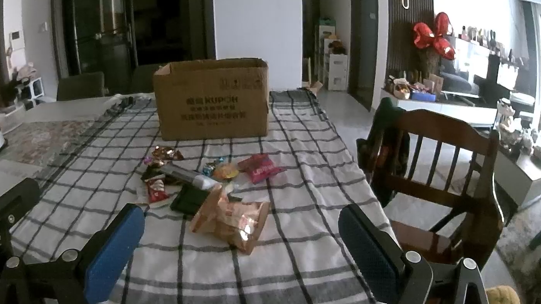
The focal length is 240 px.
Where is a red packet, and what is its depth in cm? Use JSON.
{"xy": [156, 191], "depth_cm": 32.6}
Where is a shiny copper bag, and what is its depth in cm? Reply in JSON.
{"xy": [233, 217], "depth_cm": 25.3}
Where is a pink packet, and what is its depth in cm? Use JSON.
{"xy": [260, 167], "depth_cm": 36.5}
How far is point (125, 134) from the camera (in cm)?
55.7
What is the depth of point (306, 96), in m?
0.770
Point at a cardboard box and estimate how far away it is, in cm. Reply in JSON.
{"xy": [213, 99], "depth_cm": 47.0}
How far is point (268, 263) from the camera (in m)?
0.228
